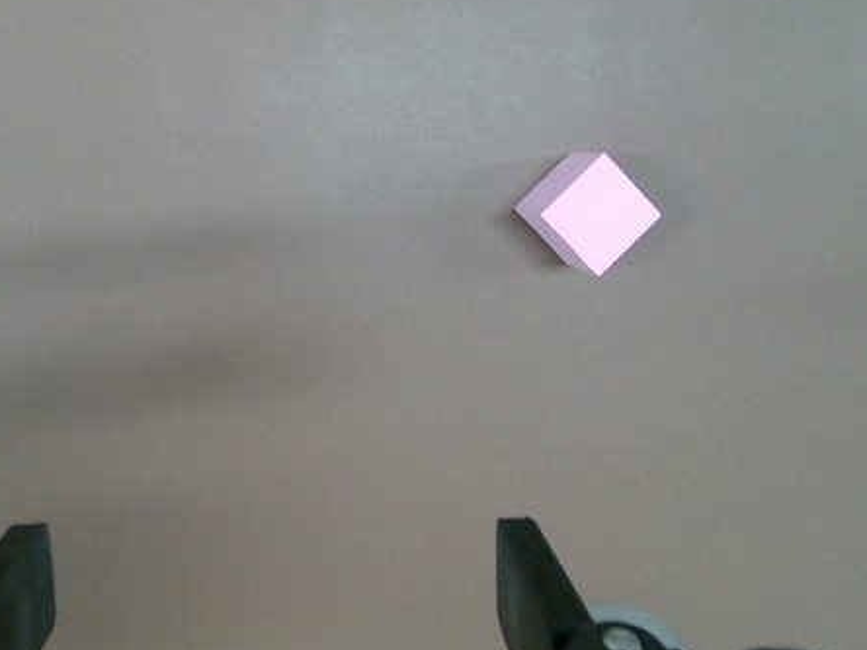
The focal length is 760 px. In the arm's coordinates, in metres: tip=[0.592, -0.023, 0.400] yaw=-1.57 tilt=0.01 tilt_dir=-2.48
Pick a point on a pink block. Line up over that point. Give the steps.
Pink block: at (584, 207)
Spot straight below the gripper: (305, 269)
Gap right in the picture ≈ 0.187 m
Gap up in the picture ≈ 0.047 m
Picture right, in the arm's axes = (cos(yaw), sin(yaw)) = (cos(-1.57), sin(-1.57)) = (0.001, -1.000)
Picture up, in the arm's axes = (-sin(yaw), cos(yaw)) = (1.000, 0.001)
Move = gap right × picture right + gap up × picture up = 0.187 × (0.001, -1.000) + 0.047 × (1.000, 0.001) = (0.047, -0.187) m
Target = tip + move = (0.592, -0.023) + (0.047, -0.187) = (0.639, -0.210) m
Distance to move = √(0.047² + (-0.187)²) = 0.193 m
Lined up to begin with (within 0.02 m)? 0.193 ≥ 0.02, so no
